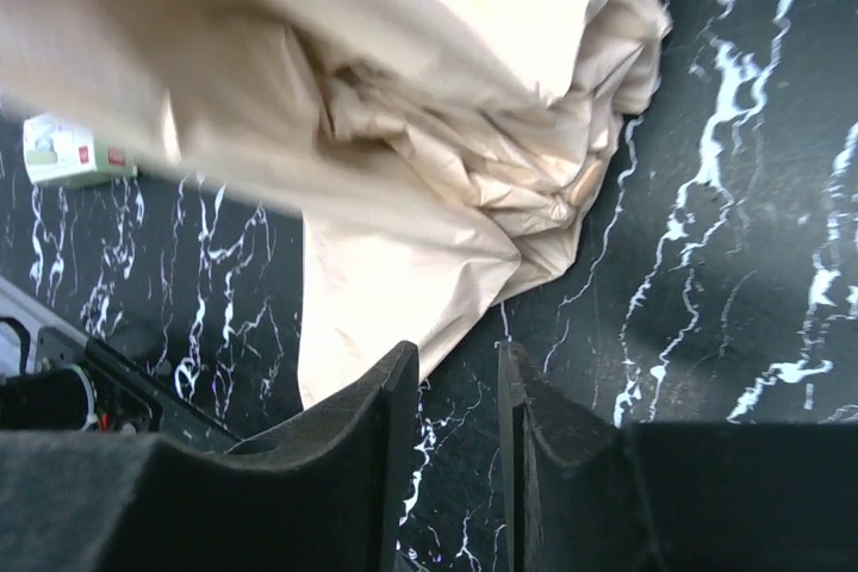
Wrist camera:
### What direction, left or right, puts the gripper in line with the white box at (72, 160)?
left

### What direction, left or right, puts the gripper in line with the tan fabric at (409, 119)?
left

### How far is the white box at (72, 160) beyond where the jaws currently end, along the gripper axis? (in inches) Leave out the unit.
11

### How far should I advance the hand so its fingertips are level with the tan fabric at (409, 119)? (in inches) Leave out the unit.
4

